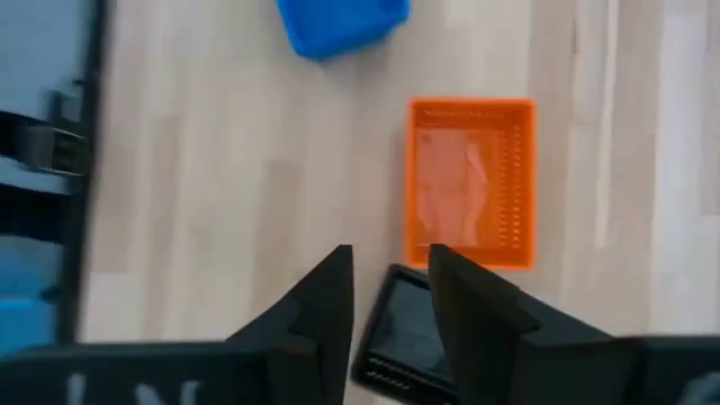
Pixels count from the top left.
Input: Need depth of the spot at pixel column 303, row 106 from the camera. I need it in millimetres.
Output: I'd say 403 mm.
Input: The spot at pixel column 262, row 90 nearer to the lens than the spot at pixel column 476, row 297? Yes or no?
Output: no
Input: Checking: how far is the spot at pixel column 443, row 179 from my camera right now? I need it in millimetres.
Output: I'd estimate 378 mm.
